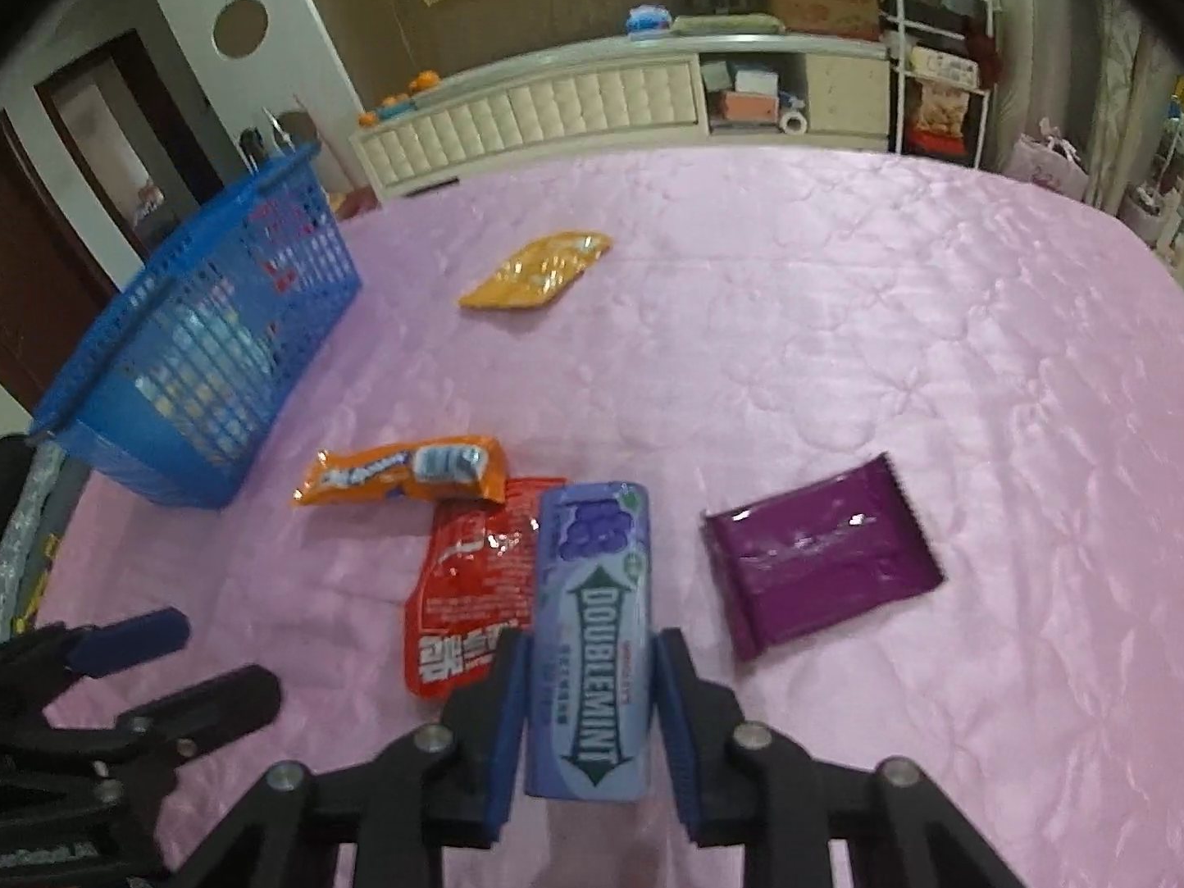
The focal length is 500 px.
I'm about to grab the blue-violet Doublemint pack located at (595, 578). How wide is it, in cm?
About 2.7 centimeters
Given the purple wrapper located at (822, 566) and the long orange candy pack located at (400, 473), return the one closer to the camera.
The purple wrapper
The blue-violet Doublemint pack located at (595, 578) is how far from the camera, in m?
About 0.116 meters
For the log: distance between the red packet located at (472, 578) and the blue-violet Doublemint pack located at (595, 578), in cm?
About 7.4 centimeters
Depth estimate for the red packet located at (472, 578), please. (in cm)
About 17.6 centimeters
